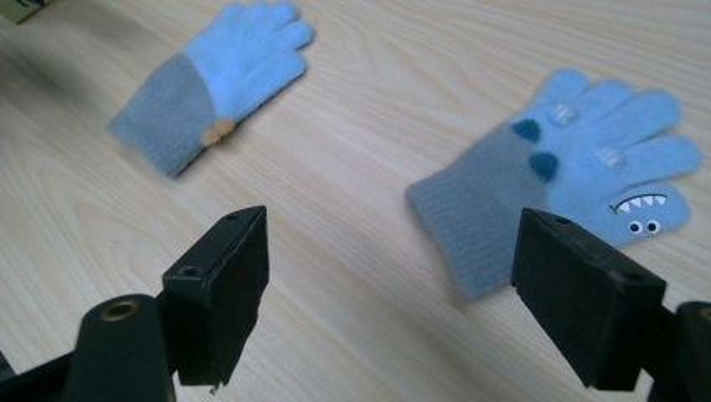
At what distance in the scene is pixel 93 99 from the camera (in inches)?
9.44

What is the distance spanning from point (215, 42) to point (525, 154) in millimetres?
194

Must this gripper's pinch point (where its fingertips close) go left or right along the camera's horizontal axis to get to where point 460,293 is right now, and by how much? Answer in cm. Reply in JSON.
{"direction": "right", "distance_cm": 3.6}

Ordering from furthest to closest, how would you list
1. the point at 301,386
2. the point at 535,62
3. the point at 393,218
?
1. the point at 535,62
2. the point at 393,218
3. the point at 301,386

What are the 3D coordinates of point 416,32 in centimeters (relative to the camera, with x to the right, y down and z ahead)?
(3.8, -10.2, 21.9)

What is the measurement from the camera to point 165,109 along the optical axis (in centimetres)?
20.3

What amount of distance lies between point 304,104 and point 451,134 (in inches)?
3.35

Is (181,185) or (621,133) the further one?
(181,185)

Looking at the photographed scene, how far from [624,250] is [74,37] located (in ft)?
1.225

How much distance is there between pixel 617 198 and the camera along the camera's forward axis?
0.154 m

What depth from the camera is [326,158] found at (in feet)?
0.634

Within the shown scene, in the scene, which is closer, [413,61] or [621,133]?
[621,133]

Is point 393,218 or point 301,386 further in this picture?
point 393,218

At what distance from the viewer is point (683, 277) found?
0.144 meters

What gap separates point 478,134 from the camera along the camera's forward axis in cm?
18.4

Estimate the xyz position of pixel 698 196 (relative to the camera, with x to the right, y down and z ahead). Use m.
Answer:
(0.148, -0.002, 0.155)

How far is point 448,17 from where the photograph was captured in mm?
219

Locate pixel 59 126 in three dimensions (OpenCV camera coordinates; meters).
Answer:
(-0.191, -0.049, 0.234)

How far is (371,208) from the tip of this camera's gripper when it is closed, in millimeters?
66

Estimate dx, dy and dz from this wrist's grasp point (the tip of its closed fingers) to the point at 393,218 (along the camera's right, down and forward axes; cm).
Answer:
(1.0, 0.0, 6.1)

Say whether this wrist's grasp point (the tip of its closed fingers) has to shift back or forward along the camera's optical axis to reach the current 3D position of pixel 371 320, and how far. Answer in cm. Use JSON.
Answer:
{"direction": "forward", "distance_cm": 4.4}

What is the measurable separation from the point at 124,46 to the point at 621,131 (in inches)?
12.22

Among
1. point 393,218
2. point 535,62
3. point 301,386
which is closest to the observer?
point 301,386

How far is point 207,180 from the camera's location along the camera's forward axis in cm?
20.0

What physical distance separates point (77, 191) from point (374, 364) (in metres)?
0.194

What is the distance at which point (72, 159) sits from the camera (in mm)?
220

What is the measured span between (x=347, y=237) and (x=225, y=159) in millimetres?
85
